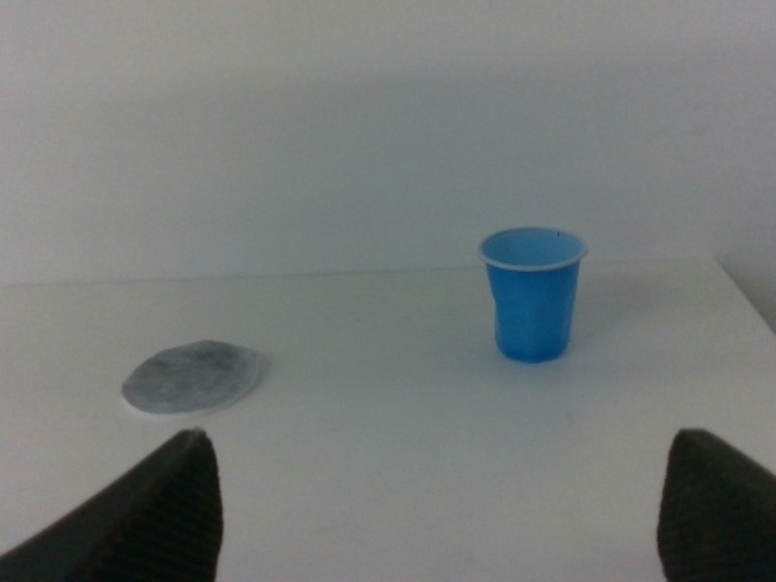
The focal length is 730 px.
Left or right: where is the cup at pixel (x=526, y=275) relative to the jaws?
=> Right.
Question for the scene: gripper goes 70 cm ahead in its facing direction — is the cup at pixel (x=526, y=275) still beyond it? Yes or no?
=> No.
